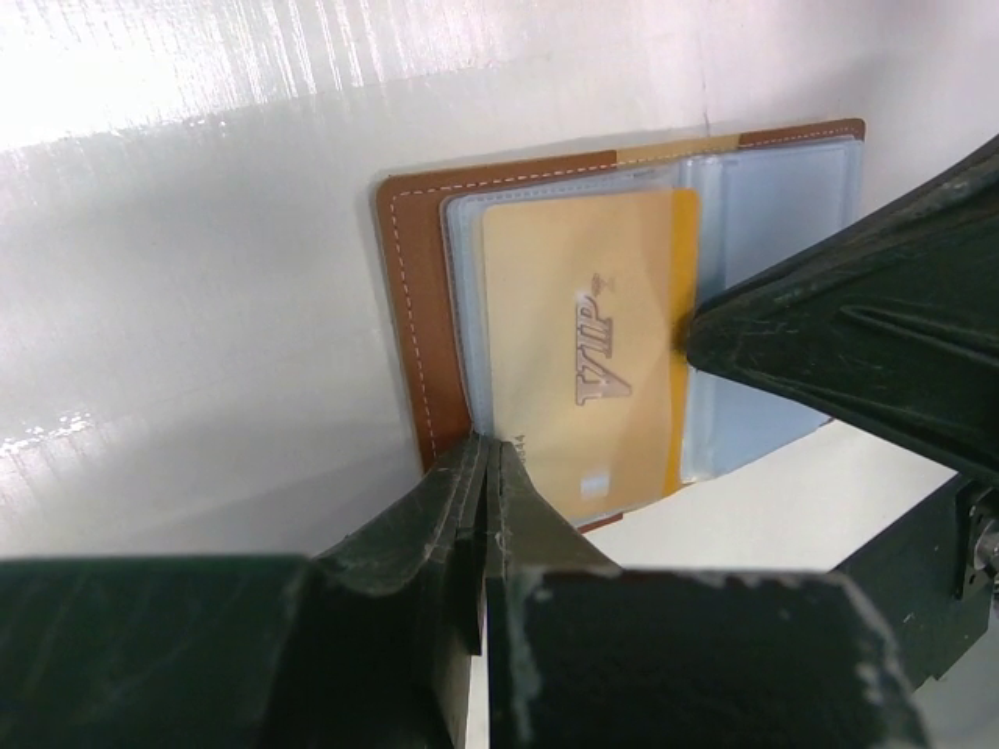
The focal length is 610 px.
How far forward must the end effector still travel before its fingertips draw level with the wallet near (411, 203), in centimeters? 2.8 centimeters
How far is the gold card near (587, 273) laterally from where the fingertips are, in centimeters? right: 2.2 centimeters
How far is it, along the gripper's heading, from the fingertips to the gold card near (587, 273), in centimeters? 3.1 centimeters
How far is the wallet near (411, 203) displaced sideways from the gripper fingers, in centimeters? left: 1.7 centimeters
